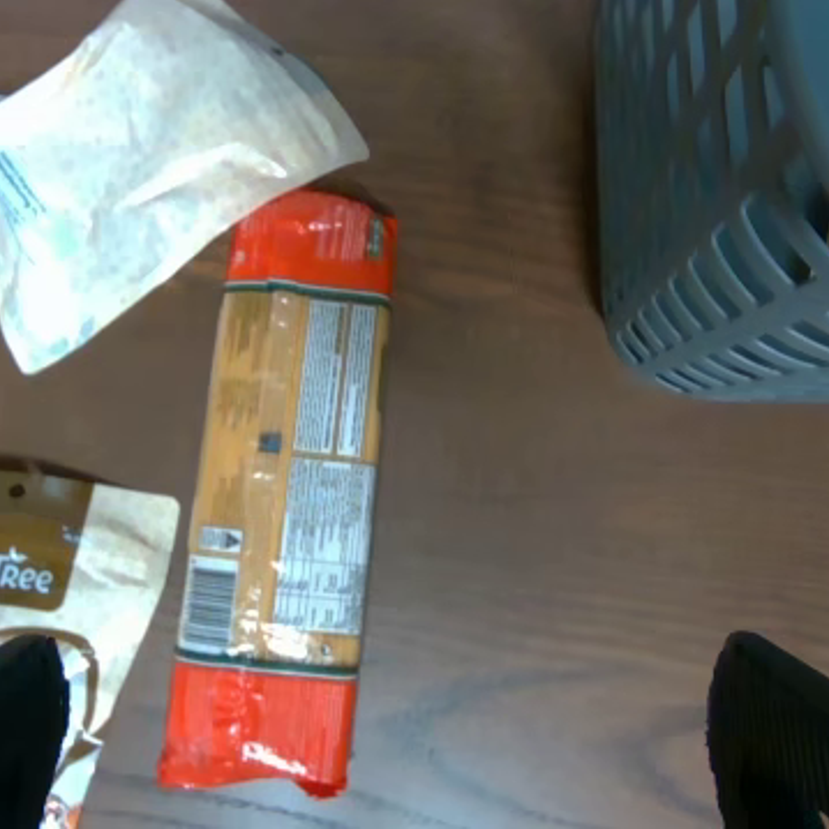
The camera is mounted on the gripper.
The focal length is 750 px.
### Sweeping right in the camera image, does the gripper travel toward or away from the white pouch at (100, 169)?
Away from

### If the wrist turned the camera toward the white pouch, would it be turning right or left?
Left

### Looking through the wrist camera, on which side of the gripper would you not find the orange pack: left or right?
Right

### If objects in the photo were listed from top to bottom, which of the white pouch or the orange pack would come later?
The orange pack

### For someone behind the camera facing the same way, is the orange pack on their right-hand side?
No

